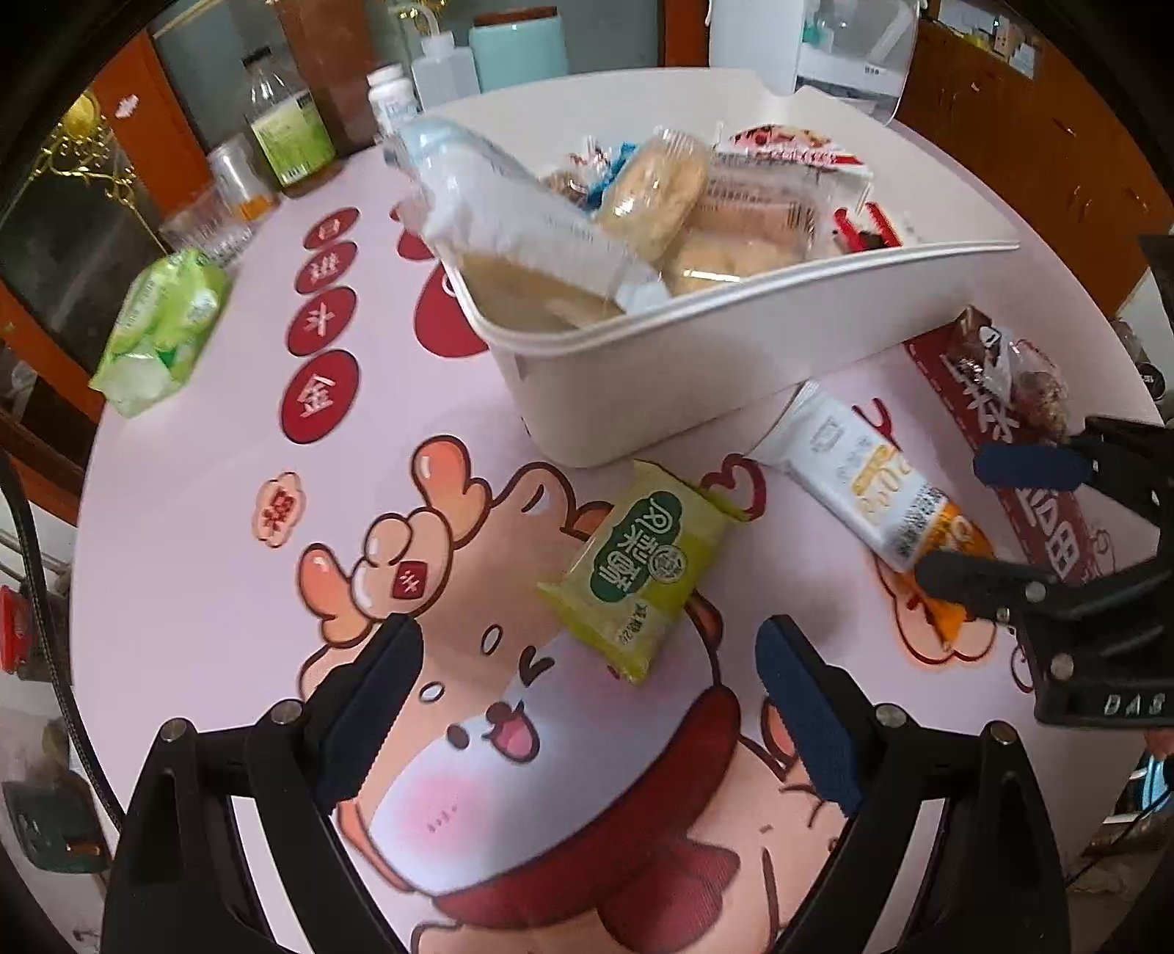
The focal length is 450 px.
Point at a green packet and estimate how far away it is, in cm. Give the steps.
Location: (621, 594)
Edges: (583, 641), (699, 489)
Apparent size = sqrt((699 - 583)^2 + (641 - 489)^2) = 191 px
Real size ≈ 6.8 cm
Distance = focal length * real size / apparent size = 450 * 6.8 / 191 = 16.0 cm
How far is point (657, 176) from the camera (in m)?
0.145
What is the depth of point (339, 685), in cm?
7.7
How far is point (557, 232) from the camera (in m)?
0.118
